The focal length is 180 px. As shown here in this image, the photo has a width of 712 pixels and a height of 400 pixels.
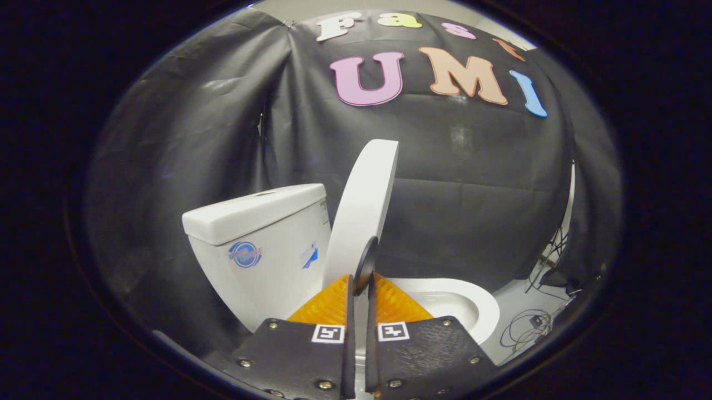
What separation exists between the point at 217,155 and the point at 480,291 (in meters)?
0.91

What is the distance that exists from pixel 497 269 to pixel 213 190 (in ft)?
3.86

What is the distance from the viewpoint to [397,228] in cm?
72.1

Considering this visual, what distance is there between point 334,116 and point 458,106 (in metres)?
0.52

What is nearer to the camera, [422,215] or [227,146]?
[227,146]

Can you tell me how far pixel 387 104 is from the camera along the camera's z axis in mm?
619

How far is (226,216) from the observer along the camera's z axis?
0.566ft

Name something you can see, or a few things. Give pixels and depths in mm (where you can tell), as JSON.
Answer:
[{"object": "white toilet lid", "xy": [364, 205]}, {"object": "dark disc-shaped bumper", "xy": [366, 264]}, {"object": "cistern", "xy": [261, 244], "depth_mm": 231}]

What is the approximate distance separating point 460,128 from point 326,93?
0.60 meters

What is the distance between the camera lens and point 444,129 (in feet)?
1.92

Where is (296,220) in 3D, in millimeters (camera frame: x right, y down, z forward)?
(-124, 29, 334)

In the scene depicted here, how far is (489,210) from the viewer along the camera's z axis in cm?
59.0

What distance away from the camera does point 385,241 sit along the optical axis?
75.0cm

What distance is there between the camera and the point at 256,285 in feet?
0.69

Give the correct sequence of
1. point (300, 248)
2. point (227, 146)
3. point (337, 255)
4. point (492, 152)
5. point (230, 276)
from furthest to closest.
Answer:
point (492, 152) > point (227, 146) > point (300, 248) > point (230, 276) > point (337, 255)

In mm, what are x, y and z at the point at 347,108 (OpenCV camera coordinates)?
(-58, -480, 667)

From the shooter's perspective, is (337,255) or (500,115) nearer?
(337,255)

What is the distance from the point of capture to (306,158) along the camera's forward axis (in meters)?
0.74
